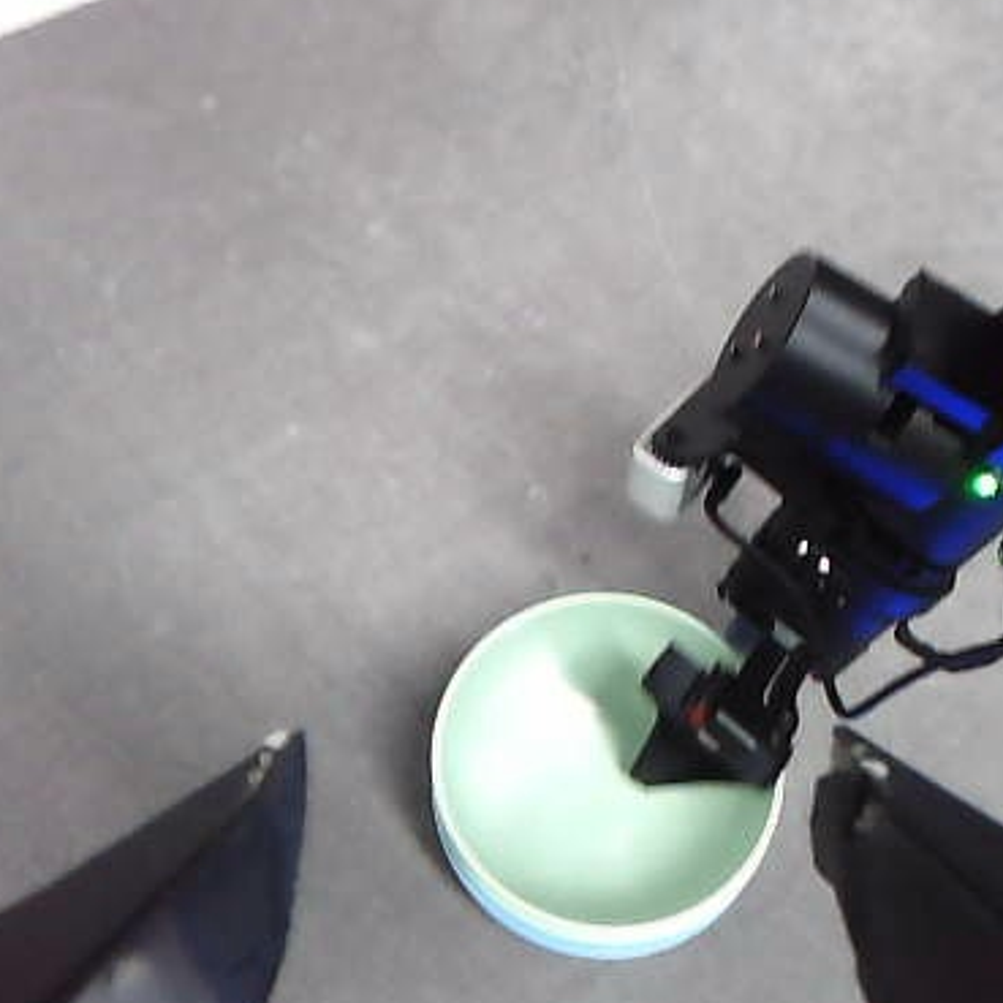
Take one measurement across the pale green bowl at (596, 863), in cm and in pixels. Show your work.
True size ≈ 14.6 cm
Opposite edges: (533, 610), (662, 947)
Size in the image = √((662 - 533)² + (947 - 610)²) = 361 px
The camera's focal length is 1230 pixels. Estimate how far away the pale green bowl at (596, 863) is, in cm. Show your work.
Depth = focal length · true size / size in the image = 1230 · 14.6 / 361 = 49.7 cm
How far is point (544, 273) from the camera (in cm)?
75.2
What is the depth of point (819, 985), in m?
0.523
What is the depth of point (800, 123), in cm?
86.8
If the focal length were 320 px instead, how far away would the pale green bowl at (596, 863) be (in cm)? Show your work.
Depth = focal length · true size / size in the image = 320 · 14.6 / 361 = 12.9 cm
